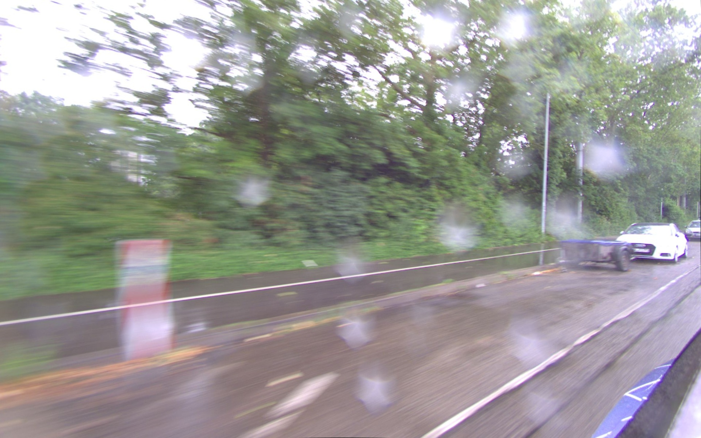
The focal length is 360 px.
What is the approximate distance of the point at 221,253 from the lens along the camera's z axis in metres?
8.09

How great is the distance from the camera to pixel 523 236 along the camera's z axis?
17.3 m

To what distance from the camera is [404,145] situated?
12940 mm

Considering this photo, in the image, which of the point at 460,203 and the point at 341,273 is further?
the point at 460,203

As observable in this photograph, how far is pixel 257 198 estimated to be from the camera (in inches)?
351

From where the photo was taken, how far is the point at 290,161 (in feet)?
31.4

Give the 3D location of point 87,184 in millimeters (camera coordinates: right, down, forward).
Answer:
(-4719, -541, 6633)

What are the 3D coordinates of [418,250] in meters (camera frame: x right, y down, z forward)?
(2.36, 1.11, 11.79)

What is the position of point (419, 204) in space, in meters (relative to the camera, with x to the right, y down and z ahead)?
(2.77, -0.36, 13.55)

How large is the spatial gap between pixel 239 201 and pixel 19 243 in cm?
405

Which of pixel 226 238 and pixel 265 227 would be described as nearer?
pixel 226 238

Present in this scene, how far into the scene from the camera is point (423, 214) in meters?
12.6

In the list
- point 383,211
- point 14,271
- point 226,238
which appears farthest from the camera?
point 383,211

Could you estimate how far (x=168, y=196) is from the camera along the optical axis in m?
8.93

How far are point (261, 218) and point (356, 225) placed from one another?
2.65m

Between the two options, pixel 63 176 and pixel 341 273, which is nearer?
pixel 63 176

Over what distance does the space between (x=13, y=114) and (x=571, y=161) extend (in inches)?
1284

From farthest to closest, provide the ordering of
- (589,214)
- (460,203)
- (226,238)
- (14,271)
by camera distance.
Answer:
(589,214)
(460,203)
(226,238)
(14,271)

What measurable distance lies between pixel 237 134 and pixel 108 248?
542 cm

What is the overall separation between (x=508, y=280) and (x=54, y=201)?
9.44 m

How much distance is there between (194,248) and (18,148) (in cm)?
349

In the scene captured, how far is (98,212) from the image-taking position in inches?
263

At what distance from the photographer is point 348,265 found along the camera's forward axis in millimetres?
9366
